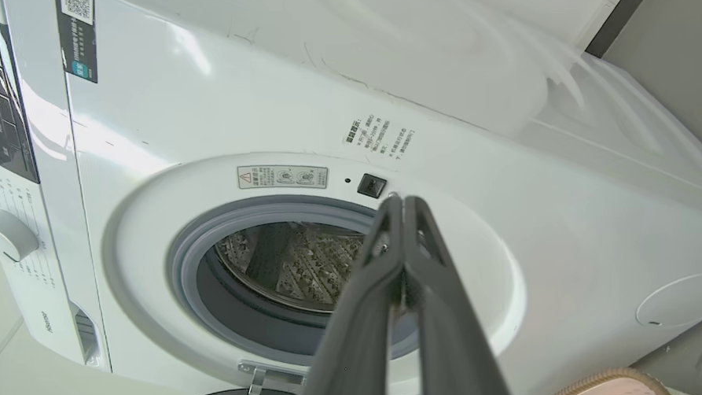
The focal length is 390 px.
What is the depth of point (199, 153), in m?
0.308
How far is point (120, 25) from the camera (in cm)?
24.6
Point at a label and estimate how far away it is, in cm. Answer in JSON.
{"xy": [259, 175], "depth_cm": 34.6}
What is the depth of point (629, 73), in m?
0.770
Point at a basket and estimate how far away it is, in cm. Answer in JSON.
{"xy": [615, 389], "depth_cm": 44.4}
